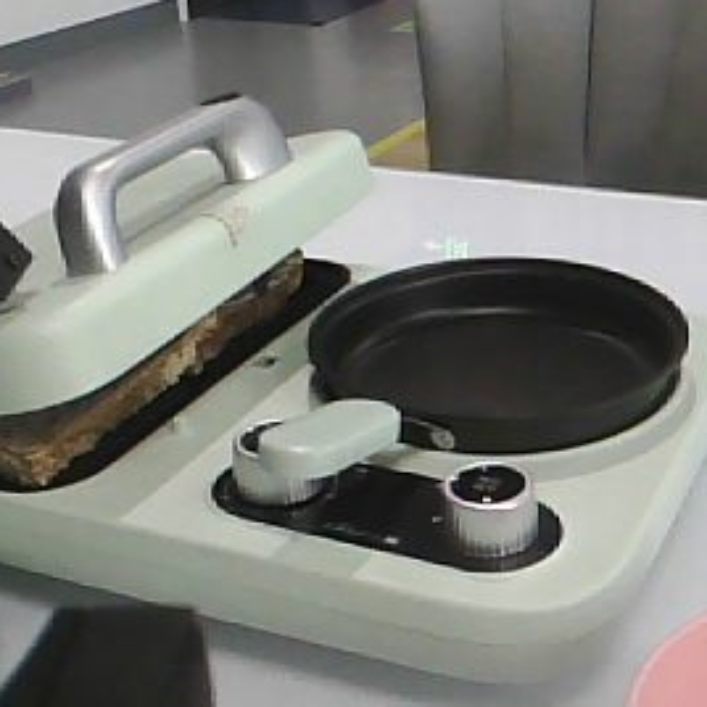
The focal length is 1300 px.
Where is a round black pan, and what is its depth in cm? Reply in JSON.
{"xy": [510, 354], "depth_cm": 58.6}
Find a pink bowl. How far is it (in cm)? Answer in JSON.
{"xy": [684, 697], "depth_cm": 38.7}
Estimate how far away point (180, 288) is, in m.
0.50
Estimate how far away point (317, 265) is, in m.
0.68
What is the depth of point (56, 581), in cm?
52.7
